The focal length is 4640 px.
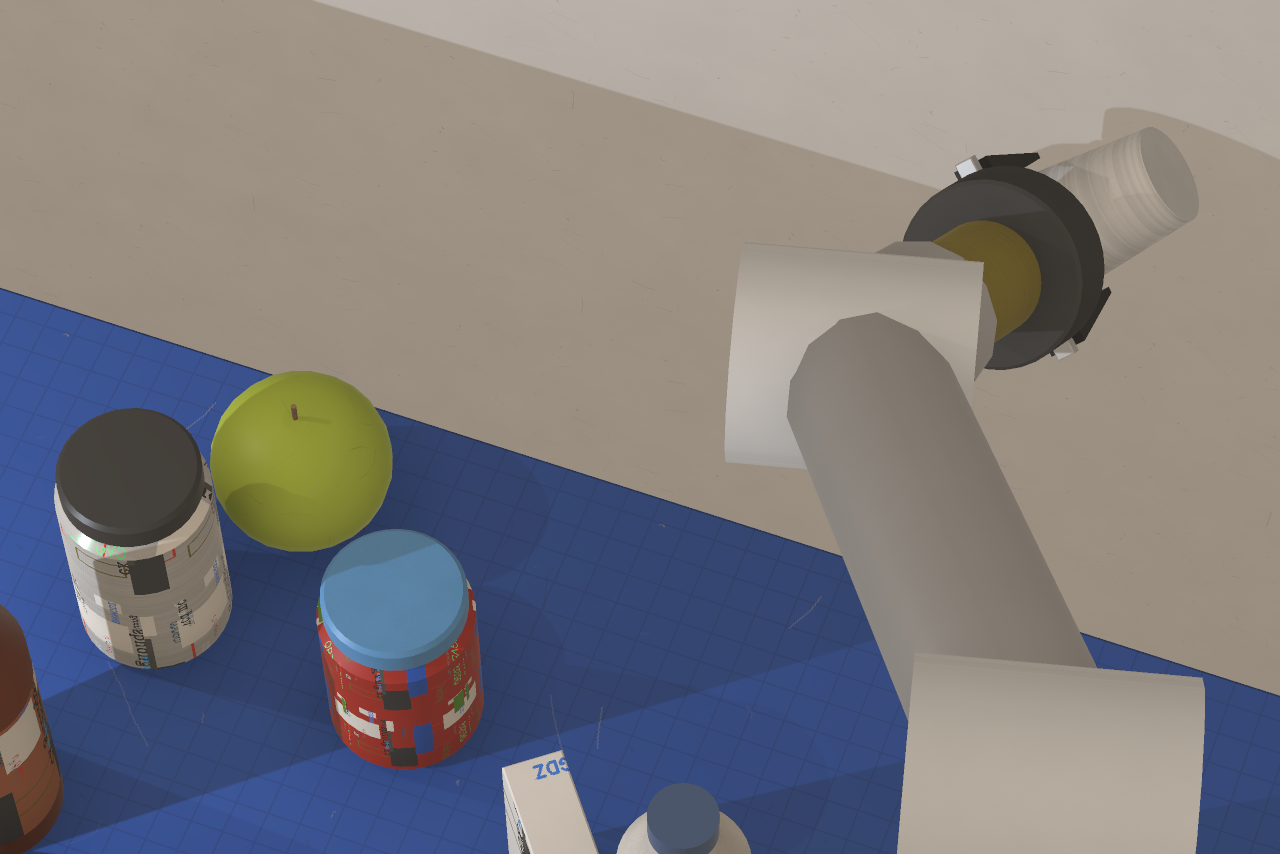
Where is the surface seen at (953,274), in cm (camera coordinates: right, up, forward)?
(12.5, 6.1, 185.0)

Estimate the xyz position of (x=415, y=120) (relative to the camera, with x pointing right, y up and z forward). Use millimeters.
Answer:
(-126, 172, 2604)

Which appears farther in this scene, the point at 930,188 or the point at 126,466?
the point at 930,188

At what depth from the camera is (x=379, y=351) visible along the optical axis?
2840 mm

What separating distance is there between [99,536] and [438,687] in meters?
0.161

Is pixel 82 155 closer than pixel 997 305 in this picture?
No

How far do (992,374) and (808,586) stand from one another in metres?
0.504

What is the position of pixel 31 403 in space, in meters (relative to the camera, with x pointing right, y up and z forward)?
(-0.286, 0.011, 2.183)

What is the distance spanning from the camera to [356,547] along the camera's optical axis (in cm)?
201.7

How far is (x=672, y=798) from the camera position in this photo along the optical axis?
1908 mm

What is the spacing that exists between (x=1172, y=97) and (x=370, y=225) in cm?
58.0

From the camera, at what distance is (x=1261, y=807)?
2.066 meters

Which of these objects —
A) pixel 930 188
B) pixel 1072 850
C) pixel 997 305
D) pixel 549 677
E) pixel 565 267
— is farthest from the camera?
pixel 565 267

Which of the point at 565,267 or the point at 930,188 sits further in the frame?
the point at 565,267

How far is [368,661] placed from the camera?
1.996m

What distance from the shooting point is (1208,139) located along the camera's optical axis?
234.5cm

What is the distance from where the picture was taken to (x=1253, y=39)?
7.423 ft

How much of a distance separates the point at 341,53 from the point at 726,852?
78.1 cm

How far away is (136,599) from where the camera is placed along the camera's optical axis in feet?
6.714

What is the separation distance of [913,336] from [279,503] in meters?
0.381

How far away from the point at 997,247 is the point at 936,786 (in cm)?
49.3

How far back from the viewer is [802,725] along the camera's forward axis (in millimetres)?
2090

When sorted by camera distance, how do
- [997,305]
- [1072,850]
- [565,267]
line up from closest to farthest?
[1072,850], [997,305], [565,267]
